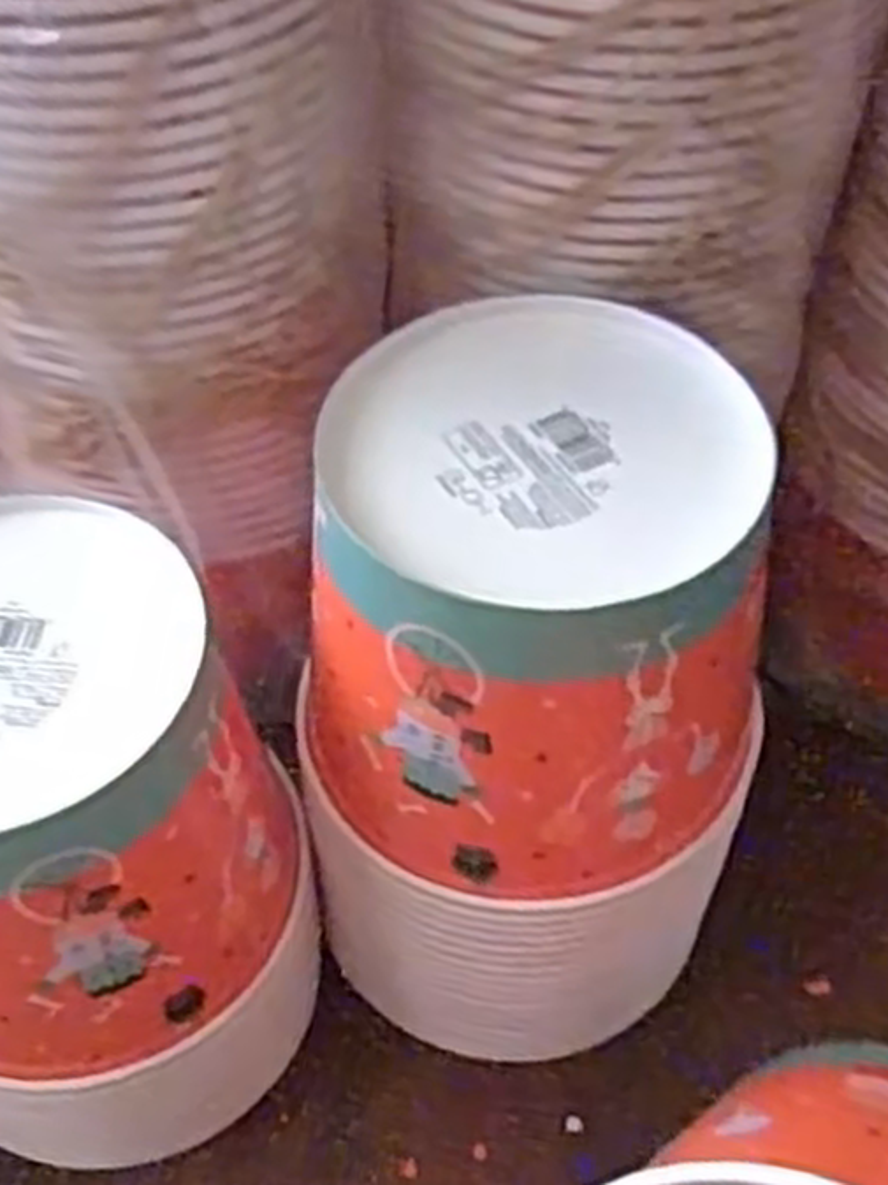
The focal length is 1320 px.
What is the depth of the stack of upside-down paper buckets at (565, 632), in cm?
46.6
